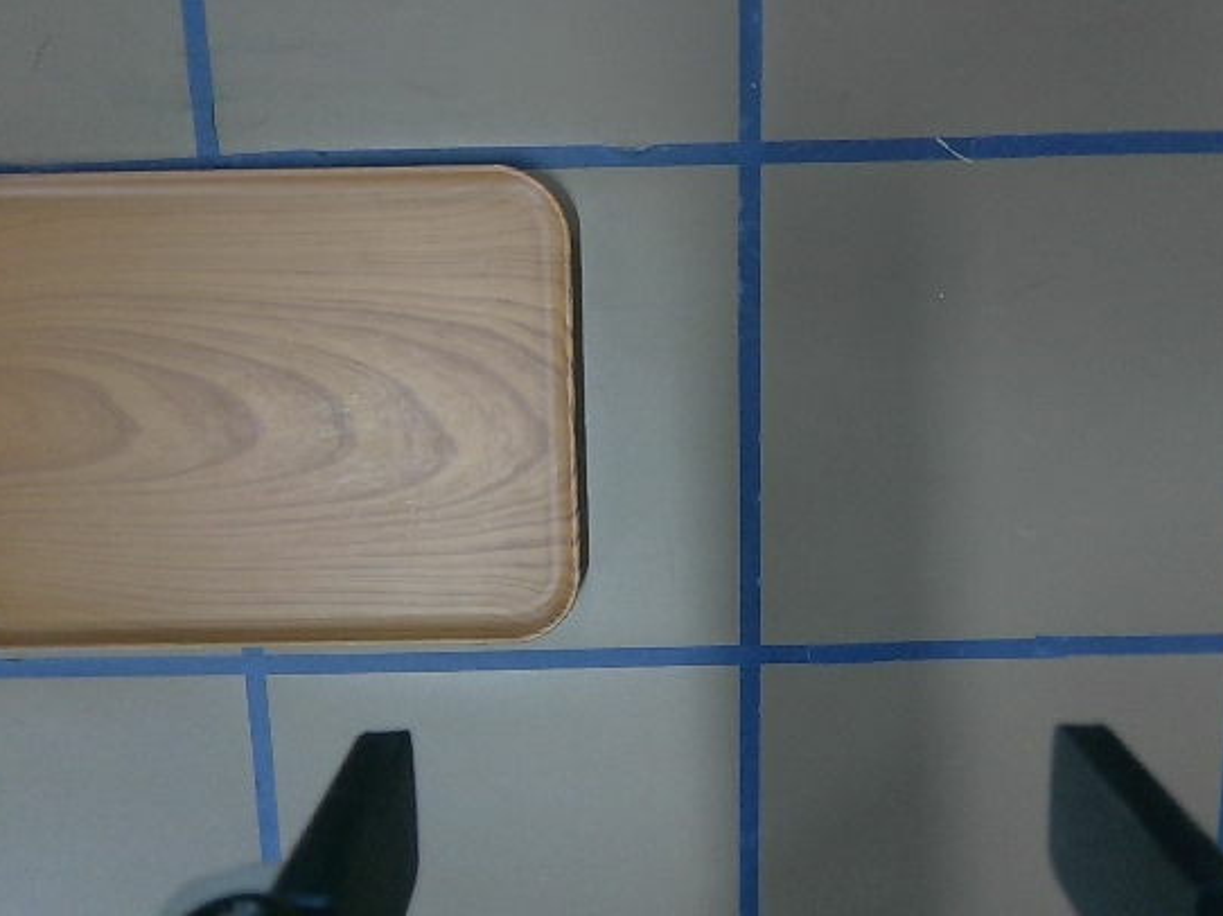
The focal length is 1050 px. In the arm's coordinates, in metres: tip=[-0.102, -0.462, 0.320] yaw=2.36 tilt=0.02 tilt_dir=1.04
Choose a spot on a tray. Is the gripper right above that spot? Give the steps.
Tray: pixel (240, 407)
Going straight down, the gripper lands at: (672, 407)
Gap right in the image ≈ -0.202 m
Gap up in the image ≈ 0.006 m
Image right, in the arm's axes = (cos(yaw), sin(yaw)) = (cos(2.36), sin(2.36)) = (-0.710, 0.704)
Image up, in the arm's axes = (-sin(yaw), cos(yaw)) = (-0.704, -0.710)
Move = gap right × image right + gap up × image up = -0.202 × (-0.710, 0.704) + 0.006 × (-0.704, -0.710) = (0.139, -0.146) m
Target = tip + move = (-0.102, -0.462) + (0.139, -0.146) = (0.037, -0.608) m
Length of the move = √(0.139² + (-0.146)²) = 0.202 m
Lined up (within 0.02 m)? 0.202 ≥ 0.02, so no
